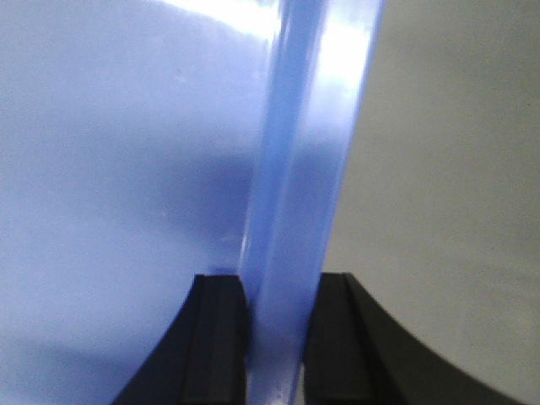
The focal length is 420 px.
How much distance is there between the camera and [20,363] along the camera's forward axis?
0.16 metres

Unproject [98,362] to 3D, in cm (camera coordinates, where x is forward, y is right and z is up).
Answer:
(15.7, -6.4, -6.5)

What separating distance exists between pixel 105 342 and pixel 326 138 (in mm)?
114

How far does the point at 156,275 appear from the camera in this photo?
150 millimetres

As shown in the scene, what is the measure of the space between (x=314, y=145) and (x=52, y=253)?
0.10 m

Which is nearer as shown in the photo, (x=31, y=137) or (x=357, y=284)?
(x=357, y=284)

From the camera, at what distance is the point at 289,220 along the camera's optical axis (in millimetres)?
108

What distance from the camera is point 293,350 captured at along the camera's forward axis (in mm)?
103

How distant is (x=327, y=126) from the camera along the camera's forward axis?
10.2 cm

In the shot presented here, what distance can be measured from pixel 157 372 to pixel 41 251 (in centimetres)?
9.5

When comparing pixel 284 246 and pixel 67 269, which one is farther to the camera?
pixel 67 269

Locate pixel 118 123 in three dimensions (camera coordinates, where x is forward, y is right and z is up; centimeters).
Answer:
(13.9, -5.0, 2.2)

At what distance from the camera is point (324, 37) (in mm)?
99

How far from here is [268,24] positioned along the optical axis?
133 mm

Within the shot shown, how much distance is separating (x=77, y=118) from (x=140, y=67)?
2.7 cm

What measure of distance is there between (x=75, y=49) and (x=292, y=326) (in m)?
0.11

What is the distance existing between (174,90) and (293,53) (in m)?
0.04

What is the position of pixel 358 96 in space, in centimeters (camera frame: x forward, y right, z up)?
(10.2, 2.1, 2.2)

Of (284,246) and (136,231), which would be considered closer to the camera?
(284,246)

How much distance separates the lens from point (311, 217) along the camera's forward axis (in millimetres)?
107

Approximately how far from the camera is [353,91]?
0.332ft
